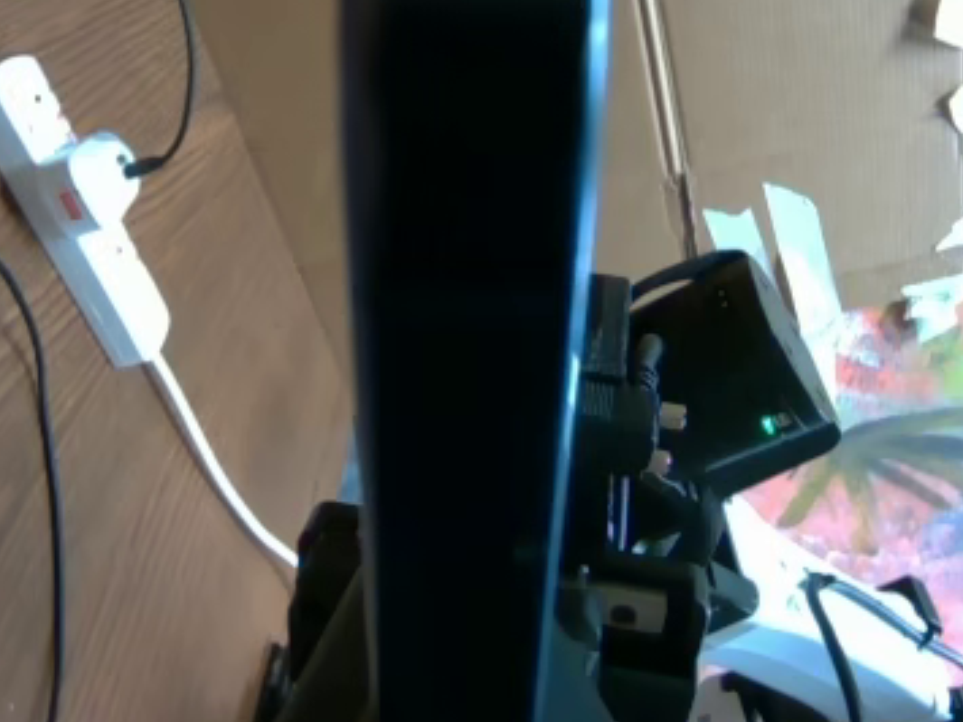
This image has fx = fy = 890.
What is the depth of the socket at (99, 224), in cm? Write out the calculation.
True span ~ 20.1 cm
Edge pixels: (7, 61), (164, 337)
Span in the image = sqrt((164 - 7)**2 + (337 - 61)**2) = 318 px
Distance from the camera = focal length * true span / span in the image = 890 * 20.1 / 318 = 56.3 cm
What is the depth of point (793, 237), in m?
0.99
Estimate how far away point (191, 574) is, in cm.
62.4
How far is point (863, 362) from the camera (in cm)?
107.8
